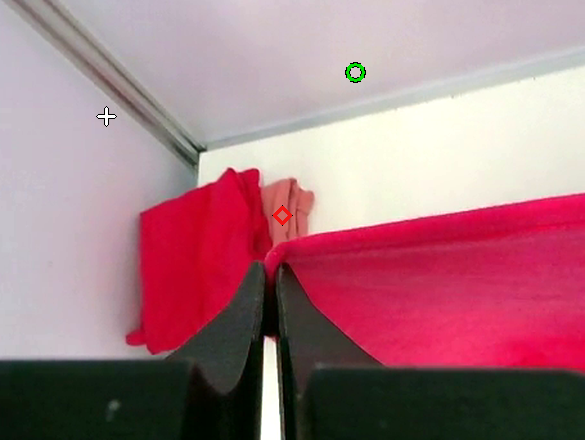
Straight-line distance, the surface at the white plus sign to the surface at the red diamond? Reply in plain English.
Around 24.7 cm, point to point.
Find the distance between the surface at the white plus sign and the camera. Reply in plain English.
60.9 cm.
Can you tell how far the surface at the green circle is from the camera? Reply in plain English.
That's 64.7 cm.
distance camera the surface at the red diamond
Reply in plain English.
Depth: 62.5 cm.
